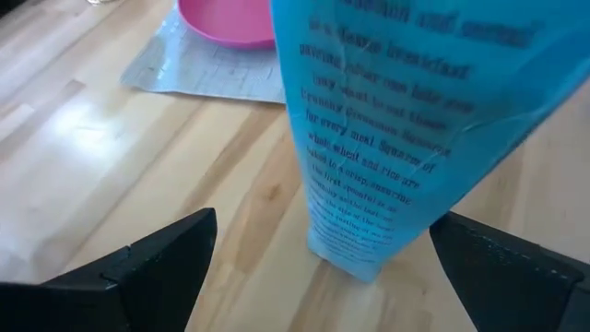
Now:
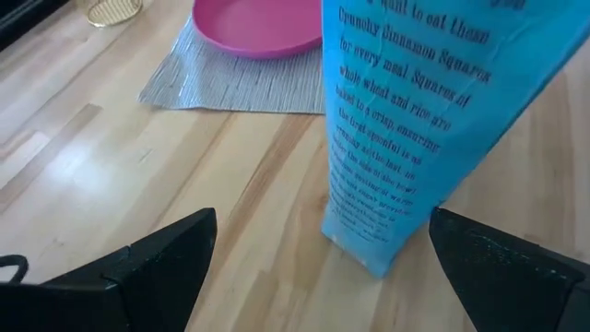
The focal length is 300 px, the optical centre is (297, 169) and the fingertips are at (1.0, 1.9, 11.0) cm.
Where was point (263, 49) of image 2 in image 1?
[239, 40]
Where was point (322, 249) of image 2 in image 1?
[266, 236]
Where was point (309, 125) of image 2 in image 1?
[274, 120]
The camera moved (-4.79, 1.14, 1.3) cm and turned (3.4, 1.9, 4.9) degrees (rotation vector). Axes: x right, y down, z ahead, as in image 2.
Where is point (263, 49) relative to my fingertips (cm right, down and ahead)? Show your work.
Same point in image 1: (239, 40)
Lens distortion: small
With the camera's turn undone = (239, 40) rotated by (-3.4, -1.9, -4.9) degrees = (220, 65)
Disparity in x = 220 - 263 = -43 px
Pixels from centre = 220 - 297 = -77 px
Depth = (focal length * move right - pixels from centre * move ahead) / disparity = (300 * (-4.79) - (-77) * 1.3) / (-43) = (-1437 - (-100.1)) / (-43) = -1336.9 / (-43) = 31.1 cm
Right of the camera = (x - centre x) * depth / focal length = (263 - 297) * 31.1 / 300 = -3.5 cm
Down from the camera = (y - centre y) * depth / focal length = (49 - 169) * 31.1 / 300 = -12.4 cm
From the fingertips = (right, down, depth) - fingertips = (-3.5, -12.4, 31.1) - (1.0, 1.9, 11.0) = (-4.5, -14.3, 20.1) cm
Between the fingers? no
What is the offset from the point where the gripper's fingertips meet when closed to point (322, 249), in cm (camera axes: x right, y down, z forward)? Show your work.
Same point in image 1: (266, 236)
Lens distortion: small
With the camera's turn undone = (266, 236) rotated by (-3.4, -1.9, -4.9) degrees = (262, 258)
Disparity in x = 262 - 322 = -60 px
Pixels from centre = 262 - 297 = -35 px
Depth = (focal length * move right - pixels from centre * move ahead) / disparity = (300 * (-4.79) - (-35) * 1.3) / (-60) = (-1437 - (-45.5)) / (-60) = -1391.5 / (-60) = 23.2 cm
Right of the camera = (x - centre x) * depth / focal length = (322 - 297) * 23.2 / 300 = 1.9 cm
Down from the camera = (y - centre y) * depth / focal length = (249 - 169) * 23.2 / 300 = 6.2 cm
From the fingertips = (right, down, depth) - fingertips = (1.9, 6.2, 23.2) - (1.0, 1.9, 11.0) = (0.9, 4.3, 12.2) cm
Between the fingers? no
